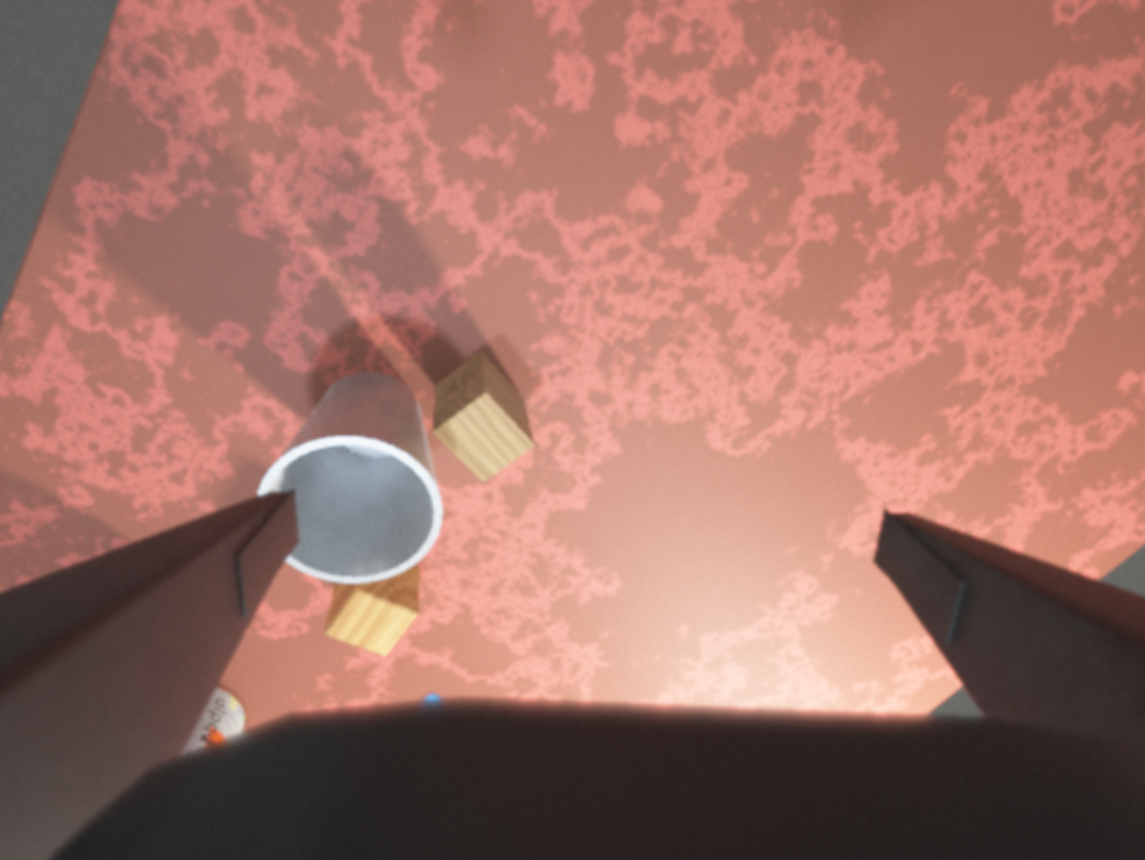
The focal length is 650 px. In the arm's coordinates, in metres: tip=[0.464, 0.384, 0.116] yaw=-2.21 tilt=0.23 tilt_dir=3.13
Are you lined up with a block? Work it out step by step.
Block: at (481, 417)
Going straight down, the gripper lands at: (499, 237)
Error right in the picture: about -0.011 m
Error up in the picture: about -0.068 m
Picture right, in the arm's axes = (cos(yaw), sin(yaw)) = (cos(-2.21), sin(-2.21)) = (-0.597, -0.803)
Picture up, in the arm's axes = (-sin(yaw), cos(yaw)) = (0.803, -0.597)
Move = error right * picture right + error up * picture up = -0.011 * (-0.597, -0.803) + (-0.068) * (0.803, -0.597) = (-0.048, 0.049) m
Goal = tip + move = (0.464, 0.384) + (-0.048, 0.049) = (0.416, 0.433) m
Length of the move = sqrt((-0.048)^2 + 0.049^2) = 0.069 m
Lined up (within 0.02 m)? 0.069 >= 0.02, so no
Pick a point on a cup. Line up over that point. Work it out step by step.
Cup: at (361, 486)
Going straight down, the gripper lands at: (499, 237)
Error right in the picture: about -0.069 m
Error up in the picture: about -0.116 m
Picture right, in the arm's axes = (cos(yaw), sin(yaw)) = (cos(-2.21), sin(-2.21)) = (-0.597, -0.803)
Picture up, in the arm's axes = (-sin(yaw), cos(yaw)) = (0.803, -0.597)
Move = error right * picture right + error up * picture up = -0.069 * (-0.597, -0.803) + (-0.116) * (0.803, -0.597) = (-0.052, 0.125) m
Goal = tip + move = (0.464, 0.384) + (-0.052, 0.125) = (0.412, 0.509) m
Length of the move = sqrt((-0.052)^2 + 0.125^2) = 0.135 m
Already lined up (within 0.02 m)? 0.135 >= 0.02, so no
